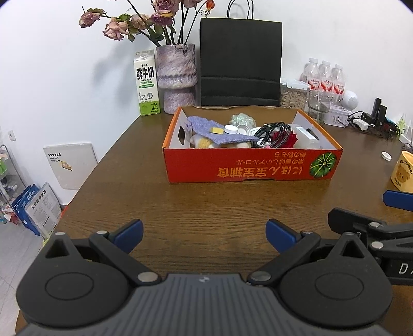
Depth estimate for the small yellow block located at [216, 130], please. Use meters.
0.358m

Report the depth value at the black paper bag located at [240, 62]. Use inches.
20.6in

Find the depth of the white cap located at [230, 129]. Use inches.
15.8in

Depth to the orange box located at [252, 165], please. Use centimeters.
31.7cm

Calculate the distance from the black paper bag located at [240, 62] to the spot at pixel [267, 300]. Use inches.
24.3in

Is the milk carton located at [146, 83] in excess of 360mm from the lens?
yes

